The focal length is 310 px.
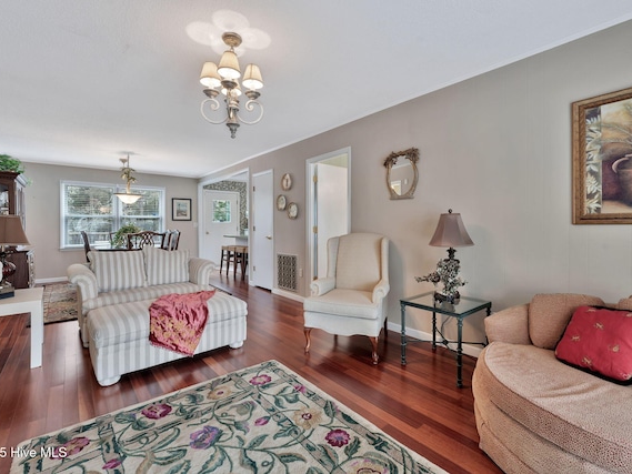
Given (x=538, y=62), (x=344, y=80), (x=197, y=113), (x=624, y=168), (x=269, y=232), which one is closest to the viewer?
(x=624, y=168)

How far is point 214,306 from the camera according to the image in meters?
2.73

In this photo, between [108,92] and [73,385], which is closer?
[73,385]

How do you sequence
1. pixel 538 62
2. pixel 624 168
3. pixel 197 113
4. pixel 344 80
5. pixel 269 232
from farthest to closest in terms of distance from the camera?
pixel 269 232 → pixel 197 113 → pixel 344 80 → pixel 538 62 → pixel 624 168

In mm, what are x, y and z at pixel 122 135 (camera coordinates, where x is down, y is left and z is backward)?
(-1404, 2685, -4396)

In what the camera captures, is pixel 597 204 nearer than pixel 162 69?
Yes

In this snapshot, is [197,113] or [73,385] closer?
[73,385]

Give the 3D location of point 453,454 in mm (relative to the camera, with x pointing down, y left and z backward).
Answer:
(1071, -678, -1528)

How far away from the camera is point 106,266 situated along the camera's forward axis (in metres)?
3.21

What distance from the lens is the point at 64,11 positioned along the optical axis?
1.85 m

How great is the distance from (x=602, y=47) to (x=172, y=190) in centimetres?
780

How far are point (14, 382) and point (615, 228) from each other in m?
4.22

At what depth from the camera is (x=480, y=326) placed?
2601 mm

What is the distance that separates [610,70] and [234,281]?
591 cm

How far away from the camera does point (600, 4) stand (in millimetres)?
1785

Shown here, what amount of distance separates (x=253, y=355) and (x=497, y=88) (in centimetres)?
300

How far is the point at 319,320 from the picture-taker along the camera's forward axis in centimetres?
281

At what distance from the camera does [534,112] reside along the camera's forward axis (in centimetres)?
228

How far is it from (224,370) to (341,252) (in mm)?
1624

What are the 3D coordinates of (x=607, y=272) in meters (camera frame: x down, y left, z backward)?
(0.23, -1.90, -2.01)

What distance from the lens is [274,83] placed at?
280 cm

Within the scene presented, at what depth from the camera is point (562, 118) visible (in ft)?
7.07

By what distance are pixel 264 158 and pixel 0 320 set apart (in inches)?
159
